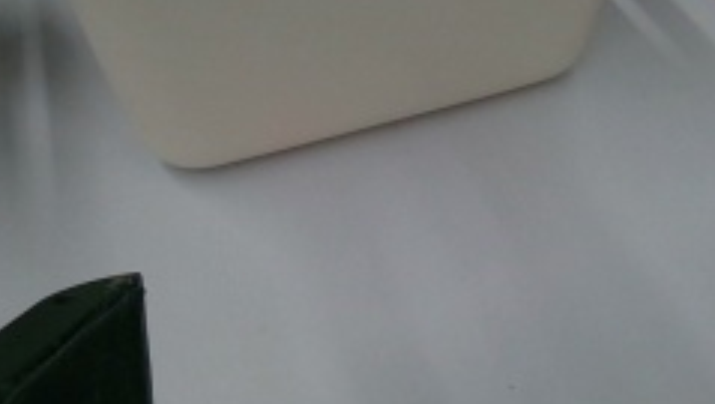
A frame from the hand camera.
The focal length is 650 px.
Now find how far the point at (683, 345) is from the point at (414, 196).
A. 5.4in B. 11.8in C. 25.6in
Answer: A
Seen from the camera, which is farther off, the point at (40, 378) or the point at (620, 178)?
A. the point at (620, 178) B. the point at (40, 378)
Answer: A
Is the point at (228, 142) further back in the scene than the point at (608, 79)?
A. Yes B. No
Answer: B
